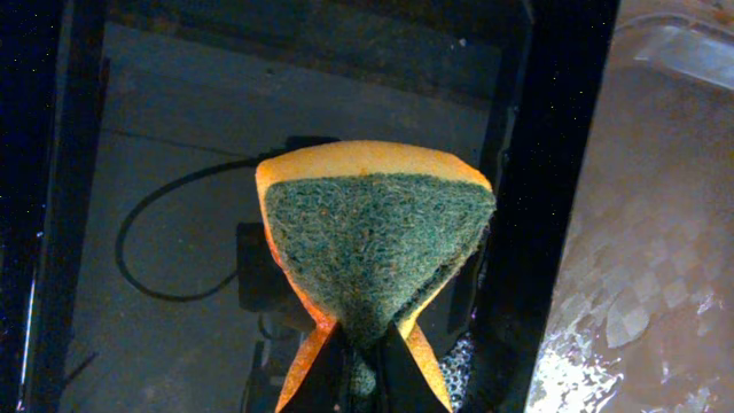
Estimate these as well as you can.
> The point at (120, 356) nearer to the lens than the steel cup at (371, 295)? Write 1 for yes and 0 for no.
no steel cup visible
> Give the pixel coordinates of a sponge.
(373, 230)
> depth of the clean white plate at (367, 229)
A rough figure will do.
no clean white plate visible
